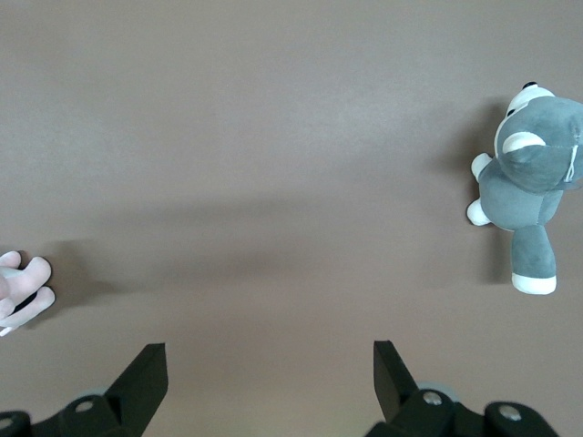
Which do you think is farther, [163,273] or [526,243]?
[163,273]

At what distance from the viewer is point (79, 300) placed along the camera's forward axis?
0.620 metres

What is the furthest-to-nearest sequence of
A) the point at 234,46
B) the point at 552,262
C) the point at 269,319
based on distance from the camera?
1. the point at 269,319
2. the point at 234,46
3. the point at 552,262

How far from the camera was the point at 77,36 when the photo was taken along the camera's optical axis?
541 millimetres

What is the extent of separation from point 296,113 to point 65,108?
37.2cm

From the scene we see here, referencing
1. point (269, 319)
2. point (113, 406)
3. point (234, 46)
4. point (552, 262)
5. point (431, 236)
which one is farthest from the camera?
point (269, 319)

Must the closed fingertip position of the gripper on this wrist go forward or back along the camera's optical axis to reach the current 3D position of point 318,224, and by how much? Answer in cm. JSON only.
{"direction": "forward", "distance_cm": 41.5}

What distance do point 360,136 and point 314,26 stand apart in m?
0.177

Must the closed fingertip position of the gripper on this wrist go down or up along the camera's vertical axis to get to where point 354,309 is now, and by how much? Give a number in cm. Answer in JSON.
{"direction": "down", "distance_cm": 9.3}

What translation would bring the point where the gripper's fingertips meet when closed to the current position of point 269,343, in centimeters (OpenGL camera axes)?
(-3.2, -15.8, -45.6)

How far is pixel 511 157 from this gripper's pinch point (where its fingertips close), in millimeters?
388

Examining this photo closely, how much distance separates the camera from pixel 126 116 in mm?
560

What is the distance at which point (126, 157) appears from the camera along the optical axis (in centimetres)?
57.2

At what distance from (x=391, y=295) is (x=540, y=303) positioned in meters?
0.250

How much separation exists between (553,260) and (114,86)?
693 mm

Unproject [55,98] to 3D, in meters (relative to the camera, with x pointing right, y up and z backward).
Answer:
(-0.382, 0.194, -0.559)

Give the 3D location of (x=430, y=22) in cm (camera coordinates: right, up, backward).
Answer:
(20.3, 29.3, -51.8)

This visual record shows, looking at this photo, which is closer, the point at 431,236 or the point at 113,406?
the point at 113,406

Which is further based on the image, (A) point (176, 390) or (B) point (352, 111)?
(A) point (176, 390)

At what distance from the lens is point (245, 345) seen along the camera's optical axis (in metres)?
0.623

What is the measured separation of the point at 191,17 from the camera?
0.531m

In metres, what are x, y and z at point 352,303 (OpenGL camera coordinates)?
(0.099, -0.143, -0.601)

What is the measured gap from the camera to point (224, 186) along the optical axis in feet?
1.883

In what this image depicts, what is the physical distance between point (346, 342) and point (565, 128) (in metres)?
0.441

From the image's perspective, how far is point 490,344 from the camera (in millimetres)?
602

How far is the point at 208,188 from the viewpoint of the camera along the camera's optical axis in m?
0.575

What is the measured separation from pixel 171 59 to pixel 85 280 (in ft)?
1.322
